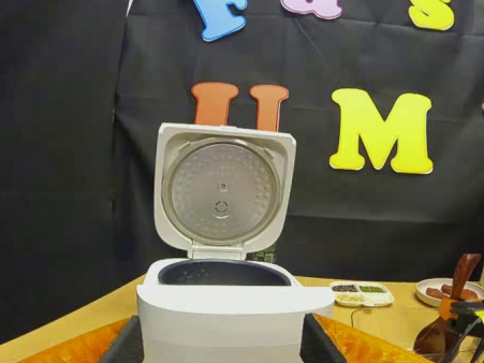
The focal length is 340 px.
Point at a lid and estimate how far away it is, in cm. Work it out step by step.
Position in the image: (224, 164)
Edge pixels: (153, 187), (287, 198)
Span in the image = √((287 − 153)² + (198 − 187)²) = 134 px
Actual span ≈ 23.4 cm
Depth = focal length × actual span ÷ span in the image = 340 × 23.4 ÷ 134 = 59.4 cm
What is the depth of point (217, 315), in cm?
30.3
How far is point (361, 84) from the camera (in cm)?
104.4
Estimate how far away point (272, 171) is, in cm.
58.3
